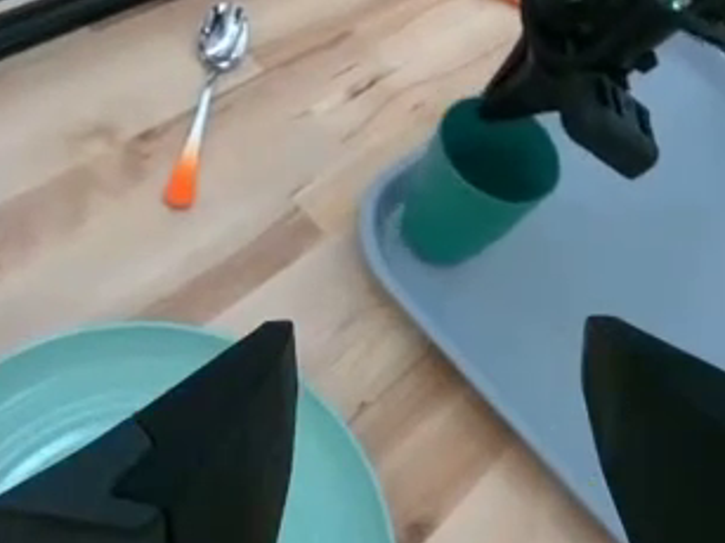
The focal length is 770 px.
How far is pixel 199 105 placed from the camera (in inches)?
20.58

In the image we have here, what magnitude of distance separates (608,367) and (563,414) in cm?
41.8

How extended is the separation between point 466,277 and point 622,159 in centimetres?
17.5

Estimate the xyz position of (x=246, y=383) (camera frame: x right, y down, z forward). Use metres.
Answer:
(-0.013, 0.012, 0.084)

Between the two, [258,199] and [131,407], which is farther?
[258,199]

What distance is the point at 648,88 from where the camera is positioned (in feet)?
2.221

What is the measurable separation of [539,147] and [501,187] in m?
0.035

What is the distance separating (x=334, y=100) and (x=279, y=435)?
495 mm

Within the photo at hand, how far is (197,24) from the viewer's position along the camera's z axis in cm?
55.9

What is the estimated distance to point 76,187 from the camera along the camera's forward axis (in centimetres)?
47.1

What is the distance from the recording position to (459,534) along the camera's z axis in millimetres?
444

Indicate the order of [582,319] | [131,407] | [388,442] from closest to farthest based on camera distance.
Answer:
1. [131,407]
2. [388,442]
3. [582,319]

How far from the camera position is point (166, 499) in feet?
0.200

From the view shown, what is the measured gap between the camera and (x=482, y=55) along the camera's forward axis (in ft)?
2.096

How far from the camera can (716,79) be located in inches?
27.64

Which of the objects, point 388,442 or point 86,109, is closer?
point 388,442

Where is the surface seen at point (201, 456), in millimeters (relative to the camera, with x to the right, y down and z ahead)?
(-14, 16, 68)
